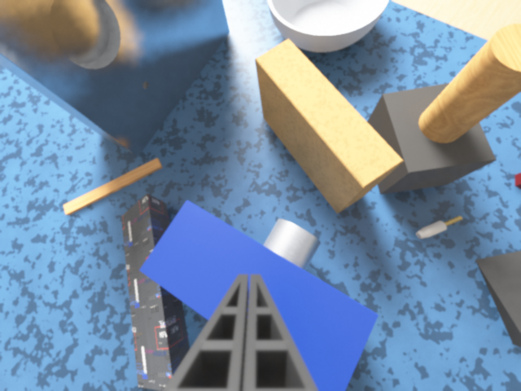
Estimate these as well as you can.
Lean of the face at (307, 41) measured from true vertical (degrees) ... 13°
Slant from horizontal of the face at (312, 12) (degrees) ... 0°
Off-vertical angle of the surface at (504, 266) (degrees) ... 77°
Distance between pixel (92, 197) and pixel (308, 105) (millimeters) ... 236 mm
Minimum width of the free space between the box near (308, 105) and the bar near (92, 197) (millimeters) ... 122 mm
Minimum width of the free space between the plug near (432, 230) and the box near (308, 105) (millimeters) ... 53 mm
